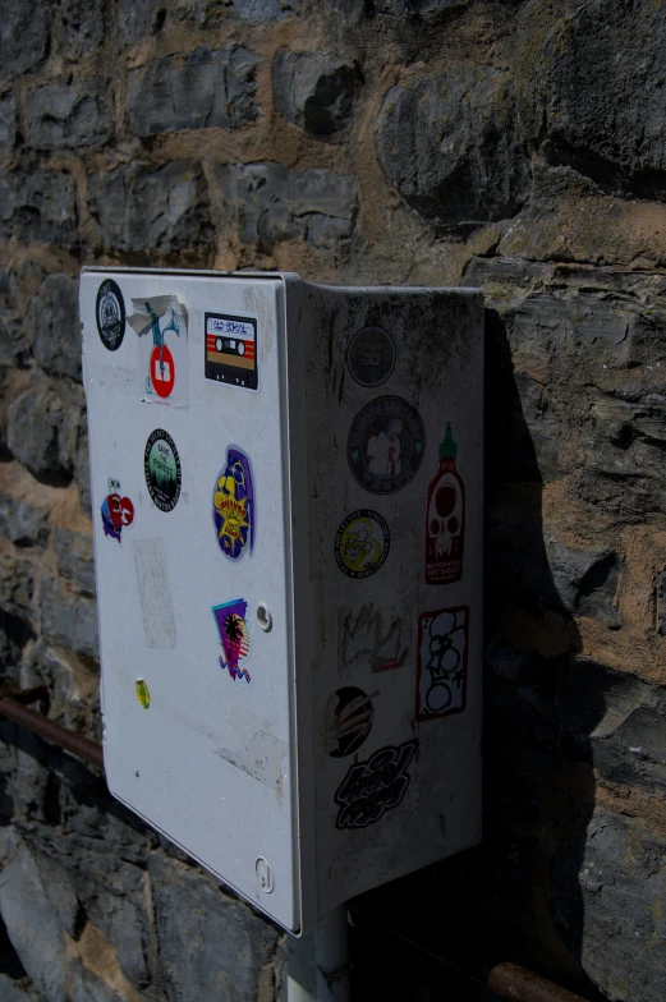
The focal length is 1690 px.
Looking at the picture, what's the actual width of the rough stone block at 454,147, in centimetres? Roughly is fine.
~15 cm
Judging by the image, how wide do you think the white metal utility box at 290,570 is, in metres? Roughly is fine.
~0.35 m
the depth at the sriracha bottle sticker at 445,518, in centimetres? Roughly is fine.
~158 cm
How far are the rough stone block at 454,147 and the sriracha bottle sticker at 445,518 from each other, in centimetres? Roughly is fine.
~35 cm
